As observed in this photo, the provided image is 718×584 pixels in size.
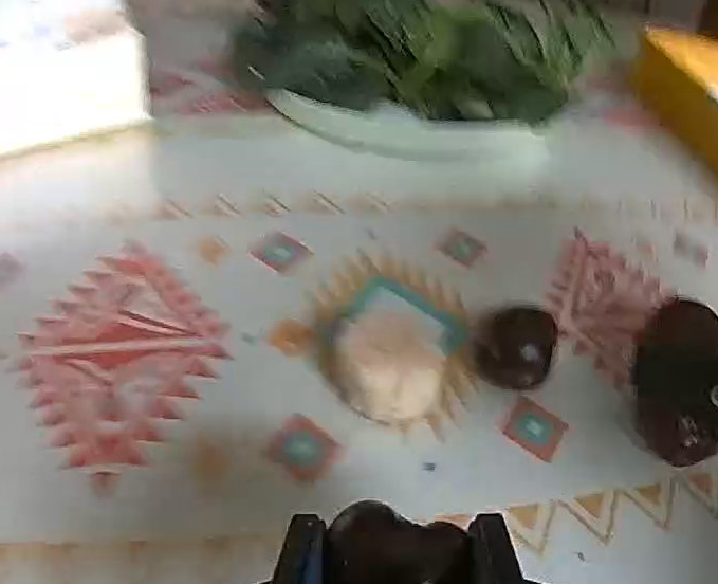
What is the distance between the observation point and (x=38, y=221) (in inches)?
9.98

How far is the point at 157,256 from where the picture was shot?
0.241 meters

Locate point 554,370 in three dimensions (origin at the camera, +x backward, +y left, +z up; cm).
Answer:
(-21.2, -6.6, -2.6)

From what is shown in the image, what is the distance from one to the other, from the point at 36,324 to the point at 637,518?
0.207 metres

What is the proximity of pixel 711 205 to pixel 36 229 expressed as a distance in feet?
1.083

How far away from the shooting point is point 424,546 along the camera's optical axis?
10.4 centimetres

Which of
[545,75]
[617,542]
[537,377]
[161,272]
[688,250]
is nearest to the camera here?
[617,542]

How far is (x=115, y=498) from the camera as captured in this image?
0.164 m

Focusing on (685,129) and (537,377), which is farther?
(685,129)

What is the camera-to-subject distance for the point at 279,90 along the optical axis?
303 mm

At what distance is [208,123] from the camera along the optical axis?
323mm

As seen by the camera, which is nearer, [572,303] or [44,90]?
[572,303]

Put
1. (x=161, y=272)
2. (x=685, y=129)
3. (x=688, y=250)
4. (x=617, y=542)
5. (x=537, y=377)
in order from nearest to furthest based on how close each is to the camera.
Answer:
(x=617, y=542)
(x=537, y=377)
(x=161, y=272)
(x=688, y=250)
(x=685, y=129)

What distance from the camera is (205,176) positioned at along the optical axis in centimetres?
28.5

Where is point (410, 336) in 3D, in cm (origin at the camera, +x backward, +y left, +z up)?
(-19.2, -1.5, -1.3)

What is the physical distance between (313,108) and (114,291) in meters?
0.132

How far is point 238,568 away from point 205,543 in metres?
0.011

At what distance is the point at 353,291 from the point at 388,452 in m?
0.069

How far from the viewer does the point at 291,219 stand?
0.865ft

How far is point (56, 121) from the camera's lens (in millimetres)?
290

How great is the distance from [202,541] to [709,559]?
145 mm

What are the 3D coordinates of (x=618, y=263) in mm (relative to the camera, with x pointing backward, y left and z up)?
(-263, -110, 14)
